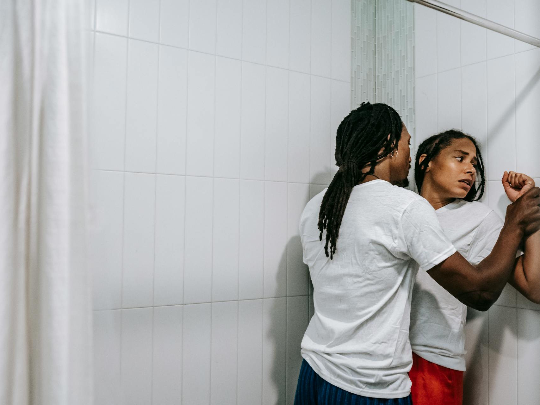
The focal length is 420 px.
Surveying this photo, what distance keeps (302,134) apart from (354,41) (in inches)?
18.4

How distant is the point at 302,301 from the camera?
4.90ft

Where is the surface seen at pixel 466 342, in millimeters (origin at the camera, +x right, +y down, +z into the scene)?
(544, 389, 1176)

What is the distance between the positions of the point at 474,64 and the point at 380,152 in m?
0.38

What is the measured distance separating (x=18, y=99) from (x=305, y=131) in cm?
112

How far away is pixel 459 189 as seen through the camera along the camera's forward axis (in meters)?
1.18

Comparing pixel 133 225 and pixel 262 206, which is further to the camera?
pixel 262 206

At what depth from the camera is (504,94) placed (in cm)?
109

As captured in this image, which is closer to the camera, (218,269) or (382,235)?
(382,235)

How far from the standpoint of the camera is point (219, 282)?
1.31 m

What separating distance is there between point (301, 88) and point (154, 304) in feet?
2.92

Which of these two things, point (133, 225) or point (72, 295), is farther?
point (133, 225)

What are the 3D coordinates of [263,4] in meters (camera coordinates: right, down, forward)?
(-0.02, -0.68, 1.44)

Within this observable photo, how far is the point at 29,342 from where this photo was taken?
49cm

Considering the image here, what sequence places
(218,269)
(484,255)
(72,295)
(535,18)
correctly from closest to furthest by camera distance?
1. (72,295)
2. (535,18)
3. (484,255)
4. (218,269)

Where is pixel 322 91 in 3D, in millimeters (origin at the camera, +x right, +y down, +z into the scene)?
(194, -413, 1562)

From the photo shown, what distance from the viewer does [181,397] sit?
1229 millimetres

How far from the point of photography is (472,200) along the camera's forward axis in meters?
1.18

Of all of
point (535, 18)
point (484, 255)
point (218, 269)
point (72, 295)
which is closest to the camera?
point (72, 295)

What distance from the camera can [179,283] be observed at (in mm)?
1237

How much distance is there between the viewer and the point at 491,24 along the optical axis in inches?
38.7

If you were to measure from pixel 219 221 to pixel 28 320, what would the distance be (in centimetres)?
83

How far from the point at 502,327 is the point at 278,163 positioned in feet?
2.66
